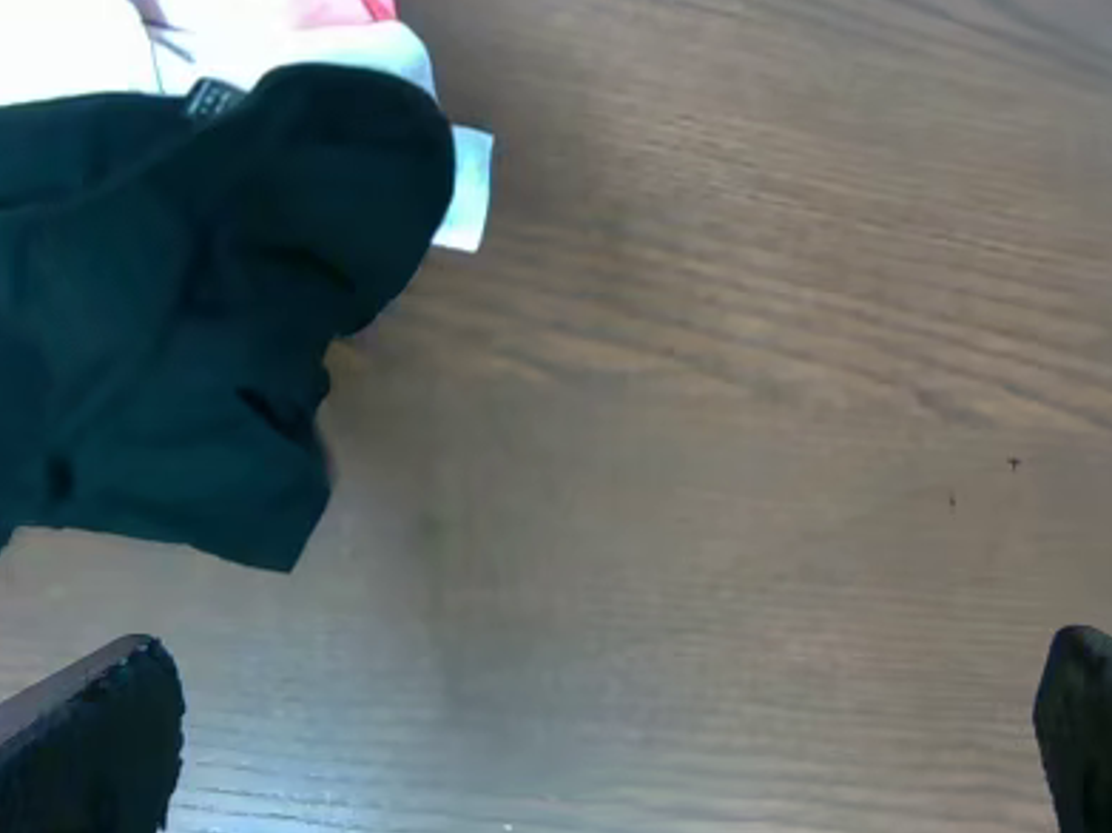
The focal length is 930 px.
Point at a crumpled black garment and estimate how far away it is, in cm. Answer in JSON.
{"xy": [18, 325], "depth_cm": 29.5}
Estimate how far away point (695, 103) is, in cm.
43.5
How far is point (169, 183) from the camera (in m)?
0.313
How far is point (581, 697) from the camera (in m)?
0.353
